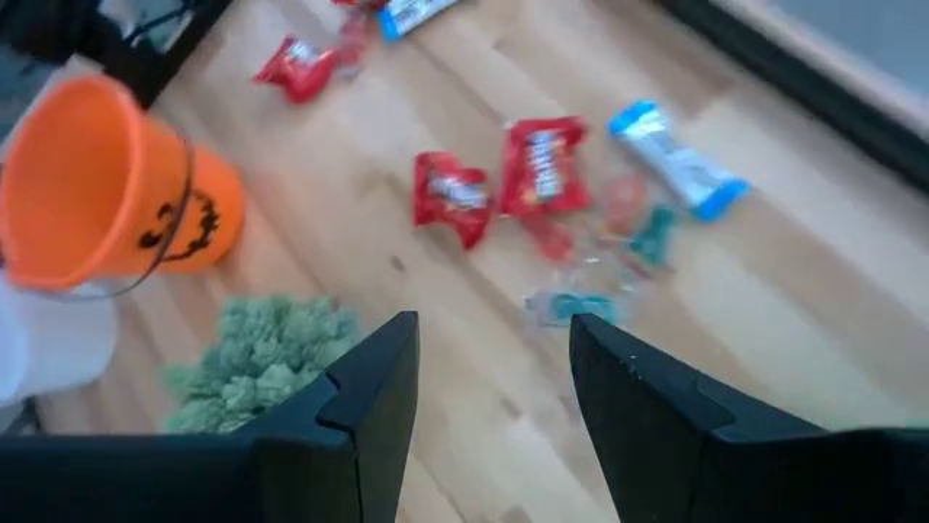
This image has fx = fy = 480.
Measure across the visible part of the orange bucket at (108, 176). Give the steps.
Real span ~ 15.1 cm
Edge pixels: (100, 76), (129, 274)
Span in pixels = sqrt((129 - 100)**2 + (274 - 76)**2) = 200 px
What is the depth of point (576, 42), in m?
0.364
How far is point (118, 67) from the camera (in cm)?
49.6
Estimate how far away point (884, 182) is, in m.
0.281
